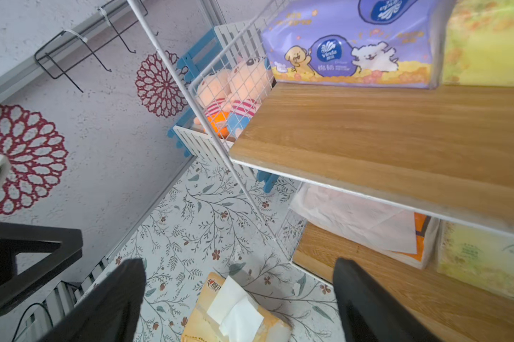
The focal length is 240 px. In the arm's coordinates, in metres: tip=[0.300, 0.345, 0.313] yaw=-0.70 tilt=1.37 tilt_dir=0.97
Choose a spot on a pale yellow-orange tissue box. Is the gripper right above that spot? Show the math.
Pale yellow-orange tissue box: pixel (204, 340)
Going straight down, the gripper lands at: (275, 312)
Offset right in the image: about -0.160 m
Offset up in the image: about 0.043 m, after correcting for the viewing angle (in raw pixels, the point is below the landing spot)
Image right, in the arm's axes = (cos(yaw), sin(yaw)) = (cos(-0.70), sin(-0.70)) = (0.765, -0.644)
Image up, in the arm's axes = (-sin(yaw), cos(yaw)) = (0.644, 0.765)
Move = offset right * image right + offset up * image up = -0.160 * (0.765, -0.644) + 0.043 * (0.644, 0.765) = (-0.095, 0.136) m
Goal = tip + move = (0.300, 0.345) + (-0.095, 0.136) = (0.205, 0.481) m
Distance to move = sqrt((-0.095)^2 + 0.136^2) = 0.166 m
Lined up (within 0.02 m)? 0.166 >= 0.02, so no
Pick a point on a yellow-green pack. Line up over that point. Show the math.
Yellow-green pack: pixel (513, 30)
Going straight down, the gripper lands at: (275, 312)
Offset right in the image: about 0.162 m
Offset up in the image: about 0.097 m
Image right, in the arm's axes = (cos(yaw), sin(yaw)) = (cos(-0.70), sin(-0.70)) = (0.765, -0.644)
Image up, in the arm's axes = (-sin(yaw), cos(yaw)) = (0.644, 0.765)
Move = offset right * image right + offset up * image up = 0.162 * (0.765, -0.644) + 0.097 * (0.644, 0.765) = (0.186, -0.030) m
Goal = tip + move = (0.300, 0.345) + (0.186, -0.030) = (0.486, 0.315) m
Distance to move = sqrt(0.186^2 + (-0.030)^2) = 0.188 m
Lined up already (within 0.02 m)? 0.188 >= 0.02, so no
